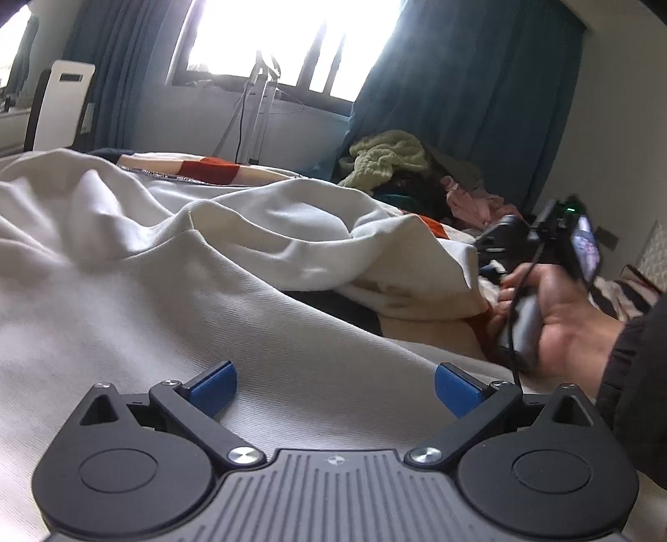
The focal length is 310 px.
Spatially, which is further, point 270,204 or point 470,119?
point 470,119

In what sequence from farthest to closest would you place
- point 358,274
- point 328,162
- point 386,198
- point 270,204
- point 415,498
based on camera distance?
point 328,162
point 386,198
point 270,204
point 358,274
point 415,498

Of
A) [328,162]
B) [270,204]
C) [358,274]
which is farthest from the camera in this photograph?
[328,162]

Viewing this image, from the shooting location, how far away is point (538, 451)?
0.054m

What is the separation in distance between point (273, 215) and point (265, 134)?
1.427 metres

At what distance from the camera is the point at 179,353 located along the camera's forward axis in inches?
6.17

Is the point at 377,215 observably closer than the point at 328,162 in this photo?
Yes

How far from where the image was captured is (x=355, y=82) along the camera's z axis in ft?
4.952

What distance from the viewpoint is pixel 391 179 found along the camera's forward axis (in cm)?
128.2

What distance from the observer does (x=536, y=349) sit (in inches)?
9.20

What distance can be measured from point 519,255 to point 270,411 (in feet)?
1.016

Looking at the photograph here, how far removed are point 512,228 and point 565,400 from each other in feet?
0.922

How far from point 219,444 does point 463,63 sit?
78.07 inches

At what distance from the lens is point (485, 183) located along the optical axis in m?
1.731

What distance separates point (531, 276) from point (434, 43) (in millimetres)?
1710

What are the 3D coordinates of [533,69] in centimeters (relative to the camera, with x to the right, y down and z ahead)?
(127.2, -143.5, 132.6)

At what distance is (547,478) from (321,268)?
0.234 meters

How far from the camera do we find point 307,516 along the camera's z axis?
0.144ft

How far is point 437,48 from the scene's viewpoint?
4.170ft

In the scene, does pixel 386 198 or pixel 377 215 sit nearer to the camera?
pixel 377 215

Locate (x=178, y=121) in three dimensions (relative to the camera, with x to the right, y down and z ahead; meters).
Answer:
(-0.872, -0.914, 1.352)

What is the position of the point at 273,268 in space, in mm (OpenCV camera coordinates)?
(-54, -17, 255)

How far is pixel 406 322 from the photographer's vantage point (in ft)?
0.965
